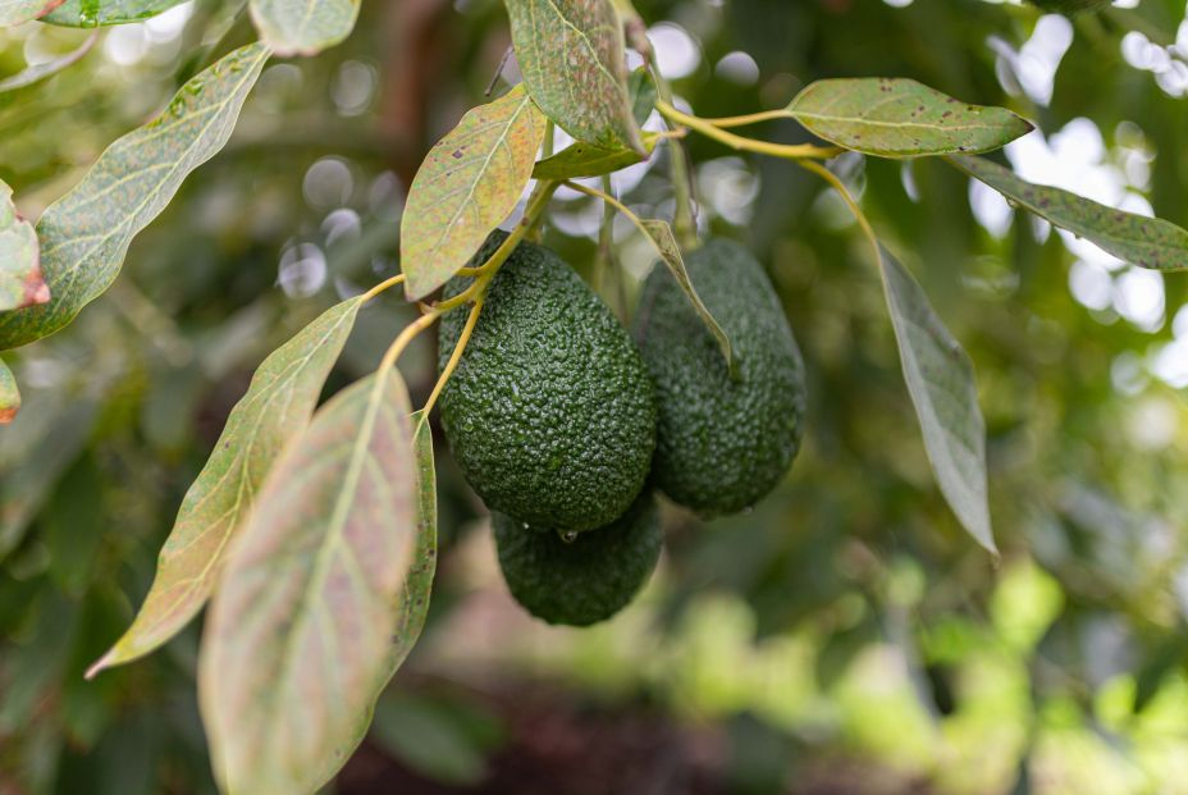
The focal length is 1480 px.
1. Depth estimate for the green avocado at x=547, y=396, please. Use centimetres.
about 49.0 centimetres
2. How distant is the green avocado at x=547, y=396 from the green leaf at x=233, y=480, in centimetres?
about 10.7 centimetres
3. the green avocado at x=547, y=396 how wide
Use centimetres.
about 7.0 centimetres
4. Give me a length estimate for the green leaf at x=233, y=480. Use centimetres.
about 13.3 centimetres
